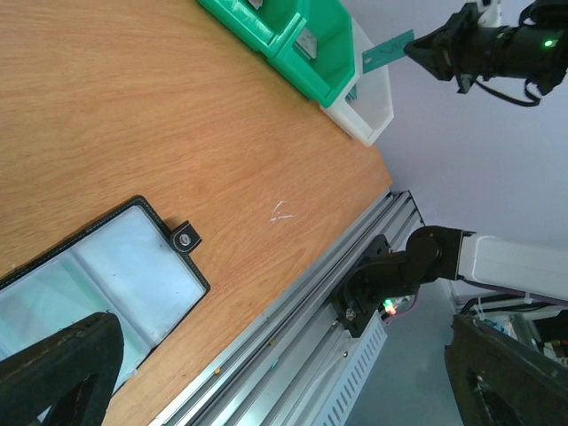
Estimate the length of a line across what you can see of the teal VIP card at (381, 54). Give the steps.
Physical size ~ 7.8 cm
Edge pixels: (363, 63), (410, 41)
Size in pixels = sqrt((410 - 363)**2 + (63 - 41)**2) = 52 px
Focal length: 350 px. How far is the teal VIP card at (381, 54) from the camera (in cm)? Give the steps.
Depth = focal length * physical size / size in pixels = 350 * 7.8 / 52 = 52.5 cm
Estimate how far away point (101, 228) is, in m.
0.256
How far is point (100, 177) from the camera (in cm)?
27.4
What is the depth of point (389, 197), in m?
0.693
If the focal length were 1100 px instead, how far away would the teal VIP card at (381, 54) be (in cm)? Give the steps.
Depth = focal length * physical size / size in pixels = 1100 * 7.8 / 52 = 165.0 cm
